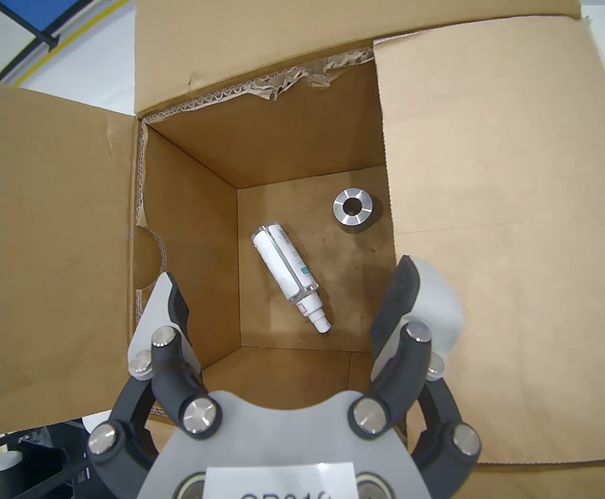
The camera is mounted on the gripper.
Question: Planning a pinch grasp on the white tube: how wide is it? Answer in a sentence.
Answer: I'd estimate 4.0 centimeters.

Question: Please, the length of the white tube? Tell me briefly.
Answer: Roughly 14.1 centimeters.

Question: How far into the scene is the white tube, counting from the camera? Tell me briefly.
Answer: 26.1 centimeters, roughly.

